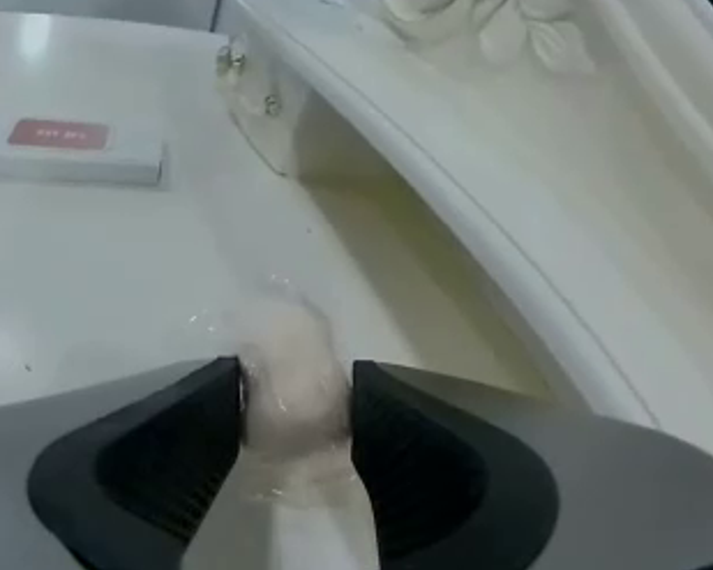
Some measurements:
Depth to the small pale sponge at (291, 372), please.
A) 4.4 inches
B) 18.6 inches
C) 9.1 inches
A
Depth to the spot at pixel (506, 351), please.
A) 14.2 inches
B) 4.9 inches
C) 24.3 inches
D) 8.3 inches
D
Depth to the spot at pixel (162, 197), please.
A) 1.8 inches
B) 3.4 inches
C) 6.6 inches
C
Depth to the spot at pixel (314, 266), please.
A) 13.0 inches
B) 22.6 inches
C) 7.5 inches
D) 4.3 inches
C
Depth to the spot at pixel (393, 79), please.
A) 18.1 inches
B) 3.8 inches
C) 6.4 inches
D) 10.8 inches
C
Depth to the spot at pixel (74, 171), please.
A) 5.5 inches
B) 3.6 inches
A
